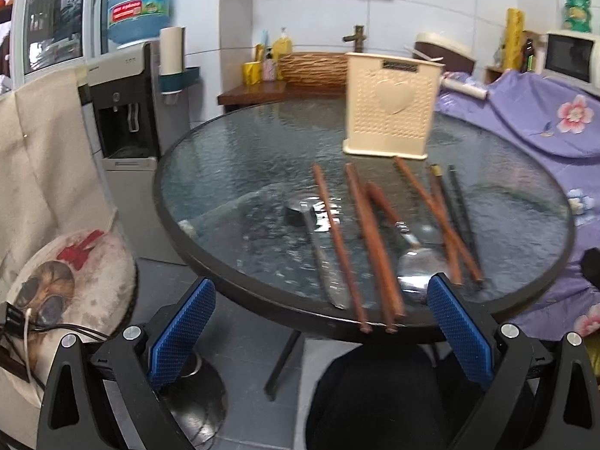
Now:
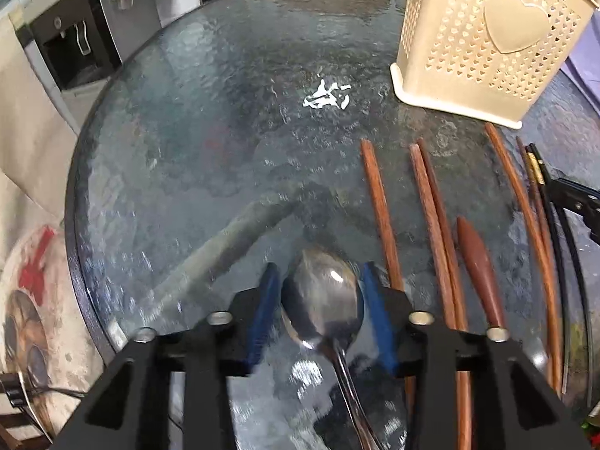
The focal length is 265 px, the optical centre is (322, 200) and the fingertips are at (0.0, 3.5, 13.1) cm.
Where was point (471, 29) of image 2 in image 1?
[372, 105]
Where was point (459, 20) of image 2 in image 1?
[364, 103]
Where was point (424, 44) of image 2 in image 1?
[350, 119]
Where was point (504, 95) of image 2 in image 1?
[403, 138]
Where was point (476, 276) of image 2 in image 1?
[377, 202]
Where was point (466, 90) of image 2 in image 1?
[379, 140]
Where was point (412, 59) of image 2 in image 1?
[348, 130]
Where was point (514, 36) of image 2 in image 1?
[395, 103]
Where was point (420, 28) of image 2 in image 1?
[348, 111]
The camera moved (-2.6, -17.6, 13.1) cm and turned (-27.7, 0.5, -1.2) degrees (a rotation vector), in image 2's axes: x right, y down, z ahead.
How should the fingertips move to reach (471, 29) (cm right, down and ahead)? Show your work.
Match in image 1: (372, 105)
Lens distortion: too large to triangulate
Depth ≈ 12.9 cm
Right of the camera ≈ 10.1 cm
Down from the camera ≈ -11.6 cm
From the fingertips = (right, down, depth) − fingertips = (10.1, -11.6, 12.9) − (0.0, 3.5, 13.1) = (10.1, -15.1, -0.2) cm
Is that point where the fingertips would close? no
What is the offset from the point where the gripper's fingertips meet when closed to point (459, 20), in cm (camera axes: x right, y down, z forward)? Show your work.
Match in image 1: (364, 103)
Lens distortion: too large to triangulate
Depth ≈ 12.7 cm
Right of the camera ≈ 9.0 cm
Down from the camera ≈ -11.9 cm
From the fingertips = (right, down, depth) − fingertips = (9.0, -11.9, 12.7) − (0.0, 3.5, 13.1) = (9.0, -15.4, -0.4) cm
Is that point where the fingertips would close? no
